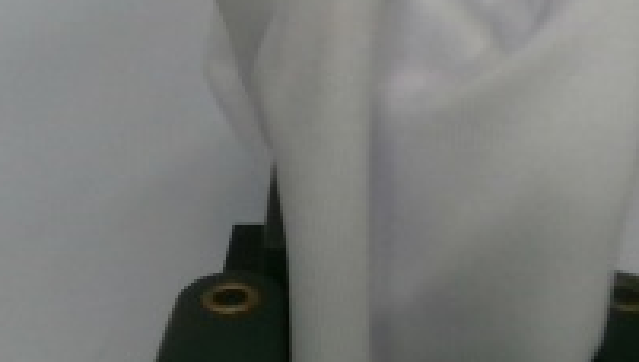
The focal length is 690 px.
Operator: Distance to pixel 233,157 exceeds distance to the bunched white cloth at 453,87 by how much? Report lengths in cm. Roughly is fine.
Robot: 14 centimetres
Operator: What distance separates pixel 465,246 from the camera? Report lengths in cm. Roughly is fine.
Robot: 7 centimetres
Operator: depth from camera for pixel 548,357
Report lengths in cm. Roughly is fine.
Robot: 7 centimetres
